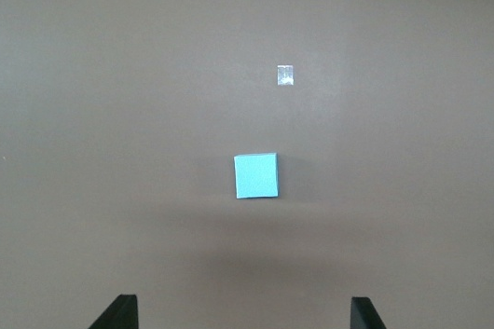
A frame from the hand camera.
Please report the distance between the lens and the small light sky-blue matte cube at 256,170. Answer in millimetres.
517
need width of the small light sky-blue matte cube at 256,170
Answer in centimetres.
6
